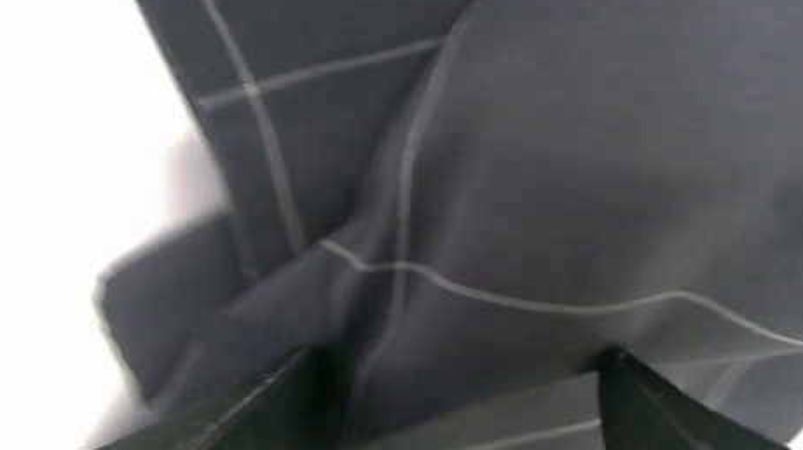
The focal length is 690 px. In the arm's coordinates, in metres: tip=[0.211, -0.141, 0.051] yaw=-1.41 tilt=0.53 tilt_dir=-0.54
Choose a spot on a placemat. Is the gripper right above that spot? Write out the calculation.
Placemat: pixel (634, 115)
Where the gripper would land: (461, 360)
Gap right in the image ≈ 0.035 m
Gap up in the image ≈ 0.052 m
Image right, in the arm's axes = (cos(yaw), sin(yaw)) = (cos(-1.41), sin(-1.41)) = (0.160, -0.987)
Image up, in the arm's axes = (-sin(yaw), cos(yaw)) = (0.987, 0.160)
Move = gap right · image right + gap up · image up = 0.035 · (0.160, -0.987) + 0.052 · (0.987, 0.160) = (0.057, -0.026) m
Goal = tip + move = (0.211, -0.141) + (0.057, -0.026) = (0.268, -0.167) m
Distance to move = √(0.057² + (-0.026)²) = 0.063 m
Lined up (within 0.02 m)? 0.063 ≥ 0.02, so no
